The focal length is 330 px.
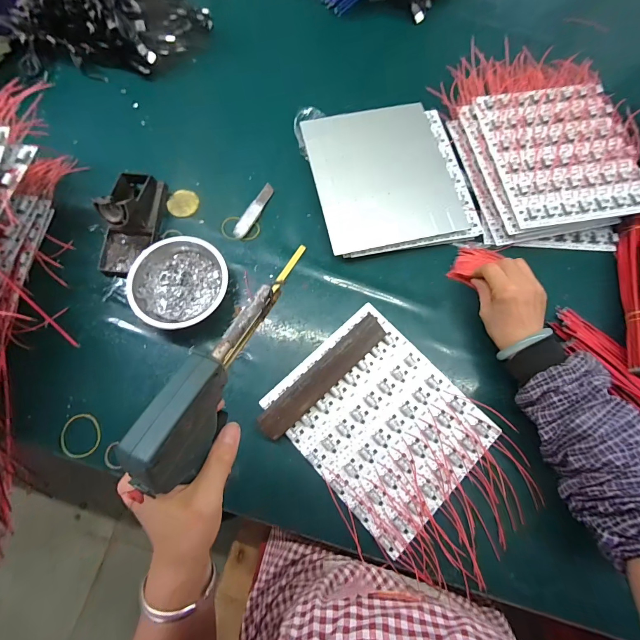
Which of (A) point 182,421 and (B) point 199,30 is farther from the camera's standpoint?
(B) point 199,30

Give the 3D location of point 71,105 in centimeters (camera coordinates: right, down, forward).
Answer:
(-43.0, -37.1, 56.3)

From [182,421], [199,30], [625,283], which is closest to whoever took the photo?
[182,421]

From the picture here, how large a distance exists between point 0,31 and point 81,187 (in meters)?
0.343

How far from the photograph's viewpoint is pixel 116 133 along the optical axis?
21.34 inches

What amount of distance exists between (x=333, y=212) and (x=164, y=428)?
370 millimetres

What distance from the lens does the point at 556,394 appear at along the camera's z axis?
14.06 inches

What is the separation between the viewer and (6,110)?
1.422 feet

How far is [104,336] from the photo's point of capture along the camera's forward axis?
0.449m

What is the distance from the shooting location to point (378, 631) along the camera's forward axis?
0.242 metres

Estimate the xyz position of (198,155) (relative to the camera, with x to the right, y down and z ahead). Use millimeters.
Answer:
(-197, -267, 530)

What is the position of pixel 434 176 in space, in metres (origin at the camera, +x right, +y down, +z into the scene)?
(0.176, -0.220, 0.499)

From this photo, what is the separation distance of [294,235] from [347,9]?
0.488m

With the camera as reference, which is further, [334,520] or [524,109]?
[524,109]

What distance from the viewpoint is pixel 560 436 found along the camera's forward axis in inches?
14.08

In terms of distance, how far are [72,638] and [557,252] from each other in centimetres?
165.2

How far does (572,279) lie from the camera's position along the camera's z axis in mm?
491

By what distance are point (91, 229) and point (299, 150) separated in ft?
1.117

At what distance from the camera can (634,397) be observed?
421 mm

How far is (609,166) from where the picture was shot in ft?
1.571

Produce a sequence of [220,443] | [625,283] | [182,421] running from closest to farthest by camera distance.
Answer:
[182,421], [220,443], [625,283]

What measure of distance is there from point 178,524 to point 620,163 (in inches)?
27.80
